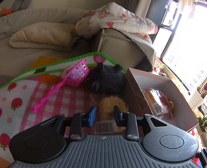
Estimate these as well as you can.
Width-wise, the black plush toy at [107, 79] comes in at 8.6 centimeters.
